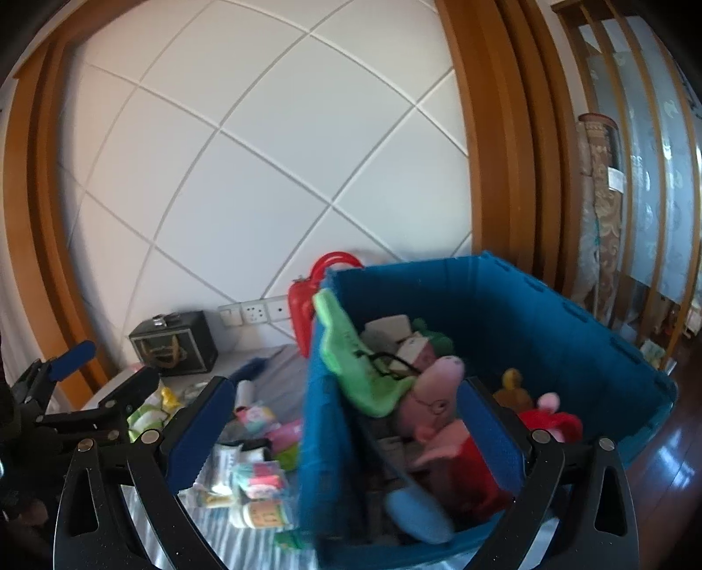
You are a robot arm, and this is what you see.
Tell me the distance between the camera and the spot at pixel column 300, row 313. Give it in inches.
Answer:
27.8 in
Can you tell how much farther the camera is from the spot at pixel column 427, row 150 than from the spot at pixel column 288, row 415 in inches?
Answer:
4.8 in
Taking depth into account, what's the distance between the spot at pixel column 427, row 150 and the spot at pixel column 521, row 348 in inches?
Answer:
24.4 in
